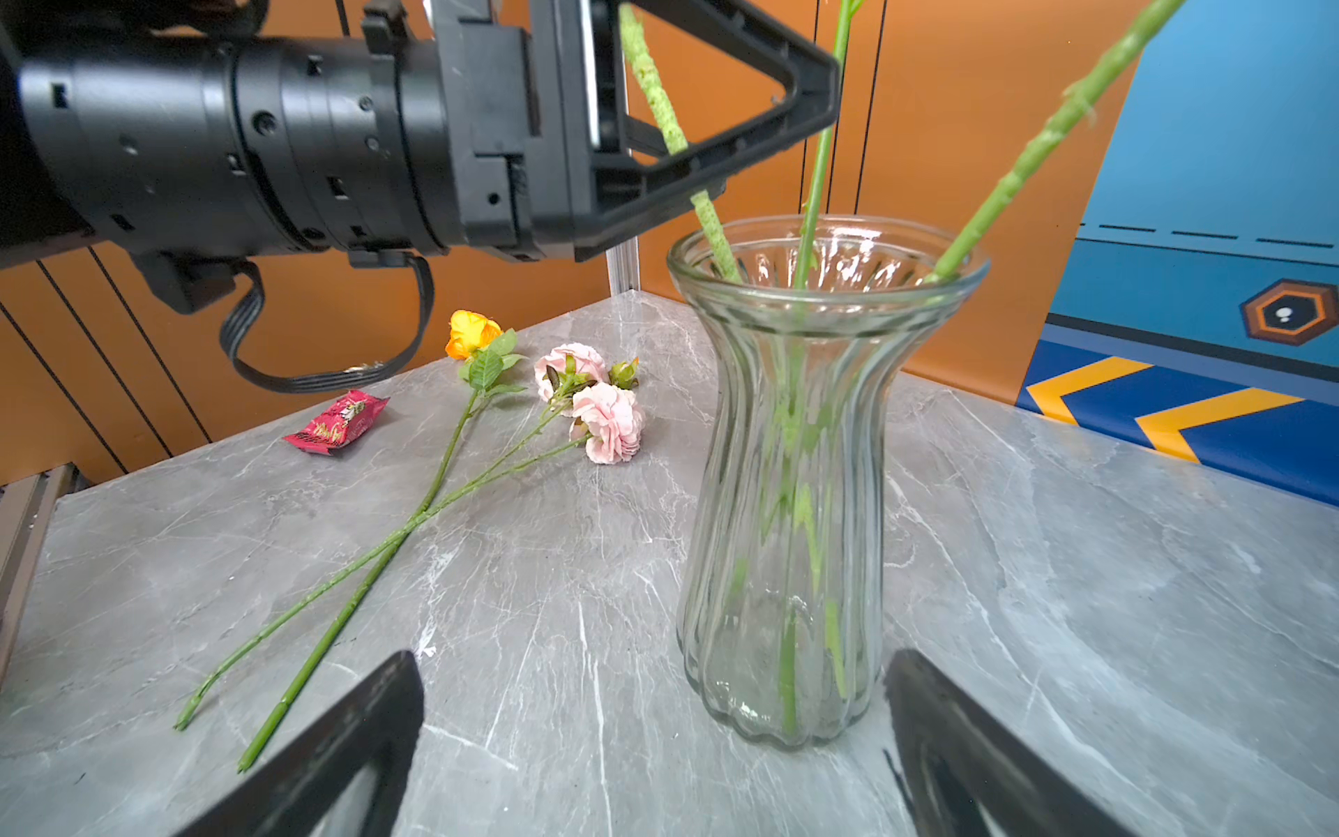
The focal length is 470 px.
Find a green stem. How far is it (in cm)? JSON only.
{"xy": [1081, 97], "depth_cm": 9.9}
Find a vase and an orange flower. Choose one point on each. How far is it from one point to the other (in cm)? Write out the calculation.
Vase: at (783, 582), depth: about 18.6 cm
Orange flower: at (476, 329), depth: about 58.7 cm
Offset across the image: about 31.2 cm
Depth offset = 58.7 - 18.6 = 40.1 cm
Distance = sqrt(offset across the image^2 + depth offset^2) = sqrt(31.2^2 + 40.1^2) = 50.8 cm
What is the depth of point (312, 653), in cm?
28.8
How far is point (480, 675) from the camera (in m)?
0.269
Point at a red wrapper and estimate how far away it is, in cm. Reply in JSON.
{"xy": [356, 411], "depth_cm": 47.8}
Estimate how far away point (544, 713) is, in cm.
25.0
